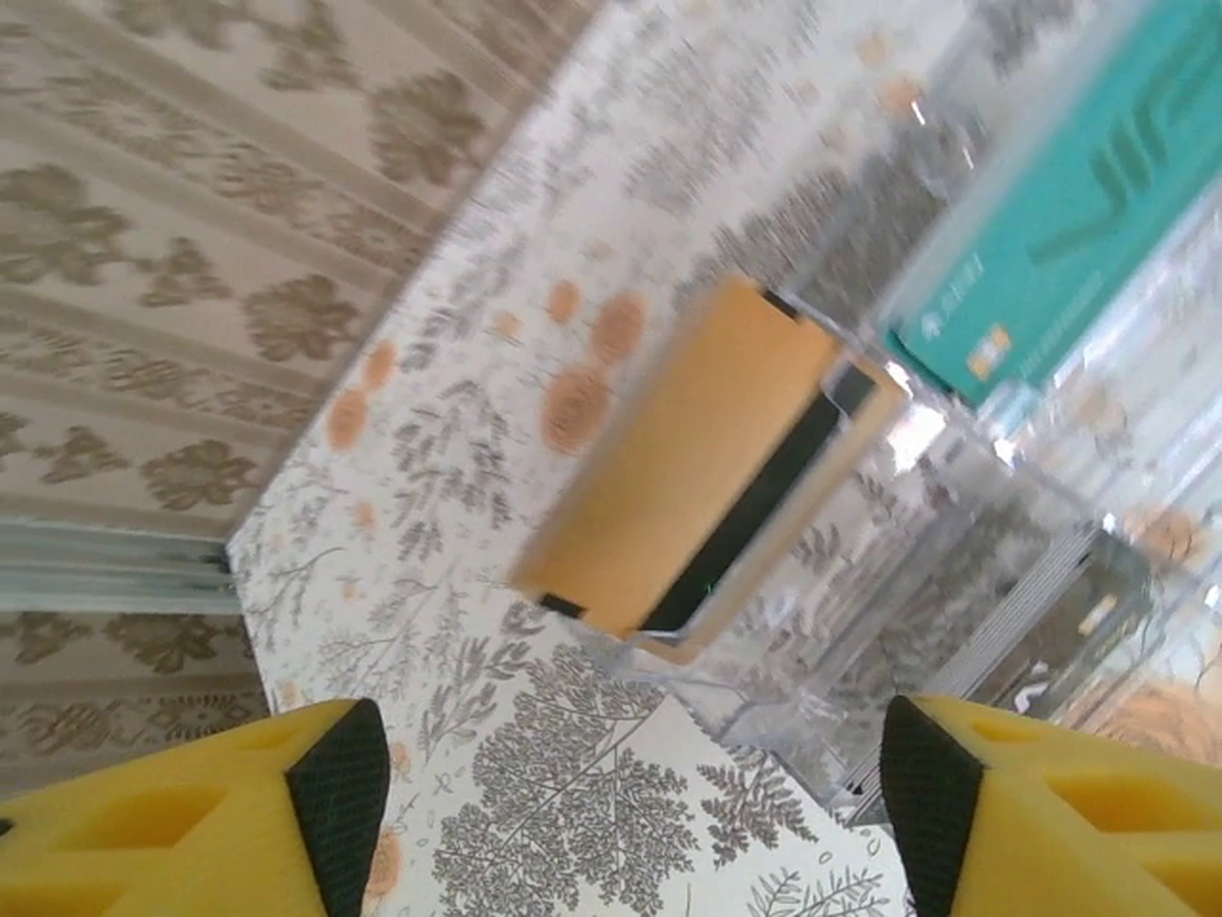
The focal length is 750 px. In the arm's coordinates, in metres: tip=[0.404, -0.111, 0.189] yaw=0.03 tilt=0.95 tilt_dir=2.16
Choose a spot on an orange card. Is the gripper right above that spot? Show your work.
Orange card: at (669, 461)
Where the gripper would land: (964, 706)
Gap right in the image ≈ -0.031 m
Gap up in the image ≈ 0.056 m
Image right, in the arm's axes = (cos(yaw), sin(yaw)) = (cos(0.03), sin(0.03)) = (1.000, 0.030)
Image up, in the arm's axes = (-sin(yaw), cos(yaw)) = (-0.030, 1.000)
Move = gap right · image right + gap up · image up = -0.031 · (1.000, 0.030) + 0.056 · (-0.030, 1.000) = (-0.033, 0.055) m
New position = tip + move = (0.404, -0.111) + (-0.033, 0.055) = (0.371, -0.056) m
Distance to move = √((-0.033)² + 0.055²) = 0.064 m
Lined up (within 0.02 m)? 0.064 ≥ 0.02, so no
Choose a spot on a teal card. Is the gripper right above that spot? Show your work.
Teal card: at (1070, 191)
Where the gripper would land: (964, 706)
Gap right in the image ≈ 0.057 m
Gap up in the image ≈ 0.101 m
Image right, in the arm's axes = (cos(yaw), sin(yaw)) = (cos(0.03), sin(0.03)) = (1.000, 0.030)
Image up, in the arm's axes = (-sin(yaw), cos(yaw)) = (-0.030, 1.000)
Move = gap right · image right + gap up · image up = 0.057 · (1.000, 0.030) + 0.101 · (-0.030, 1.000) = (0.054, 0.103) m
New position = tip + move = (0.404, -0.111) + (0.054, 0.103) = (0.458, -0.008) m
Distance to move = √(0.054² + 0.103²) = 0.116 m
Lined up (within 0.02 m)? 0.116 ≥ 0.02, so no
